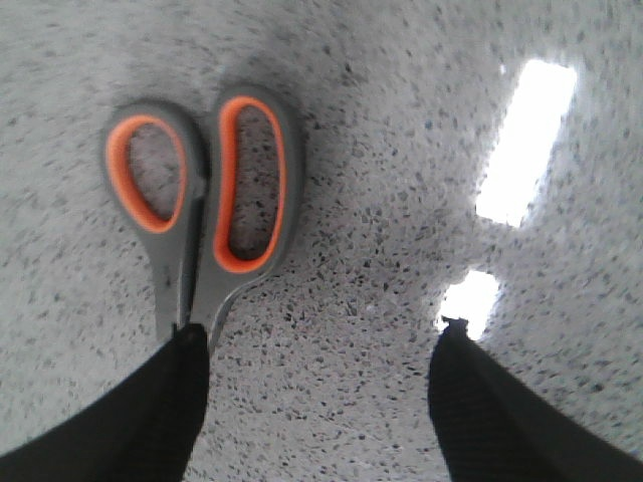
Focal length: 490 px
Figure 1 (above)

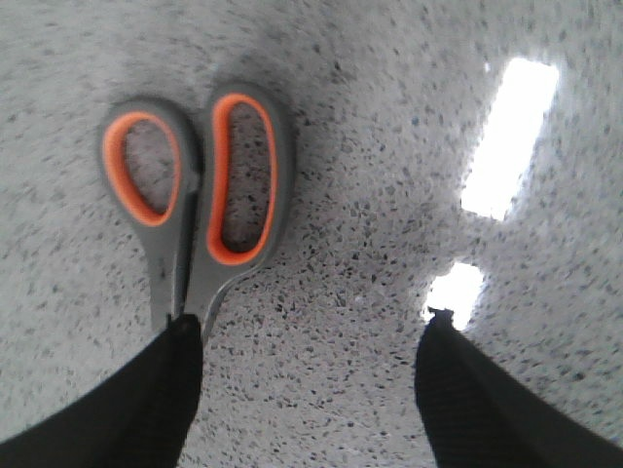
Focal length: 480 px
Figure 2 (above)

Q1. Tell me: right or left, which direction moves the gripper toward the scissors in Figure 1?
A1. left

